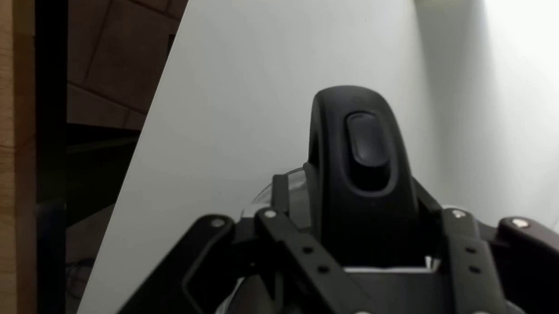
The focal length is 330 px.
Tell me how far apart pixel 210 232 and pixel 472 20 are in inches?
12.92

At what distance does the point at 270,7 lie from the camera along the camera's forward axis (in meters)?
0.319

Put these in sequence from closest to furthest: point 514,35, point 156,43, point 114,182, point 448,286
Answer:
point 448,286 < point 514,35 < point 114,182 < point 156,43

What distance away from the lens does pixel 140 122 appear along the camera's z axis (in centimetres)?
108.3

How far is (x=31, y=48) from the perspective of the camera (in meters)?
0.344

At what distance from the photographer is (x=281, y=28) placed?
1.054 ft

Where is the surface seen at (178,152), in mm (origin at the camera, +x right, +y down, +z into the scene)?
(-102, -5, 338)

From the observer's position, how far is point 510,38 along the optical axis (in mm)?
317

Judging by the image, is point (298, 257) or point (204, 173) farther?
point (204, 173)

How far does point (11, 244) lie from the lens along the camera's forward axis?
1.136ft

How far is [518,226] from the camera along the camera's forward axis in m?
0.114

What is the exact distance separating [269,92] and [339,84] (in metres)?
0.069

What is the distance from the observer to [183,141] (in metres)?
0.337

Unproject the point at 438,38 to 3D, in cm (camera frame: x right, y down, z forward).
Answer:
(15.1, -11.2, 31.9)

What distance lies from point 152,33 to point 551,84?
3.403 feet

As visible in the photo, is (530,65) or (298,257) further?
(530,65)

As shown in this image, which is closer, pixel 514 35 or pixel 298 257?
pixel 298 257

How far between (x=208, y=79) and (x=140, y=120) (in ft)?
2.771

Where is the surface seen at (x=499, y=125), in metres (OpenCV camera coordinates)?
(0.214, -0.031, 0.326)

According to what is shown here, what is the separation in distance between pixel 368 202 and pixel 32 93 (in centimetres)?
37.6

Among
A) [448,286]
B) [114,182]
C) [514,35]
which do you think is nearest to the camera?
[448,286]

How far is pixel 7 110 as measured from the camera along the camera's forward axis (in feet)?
1.079

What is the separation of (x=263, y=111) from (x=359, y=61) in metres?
0.104
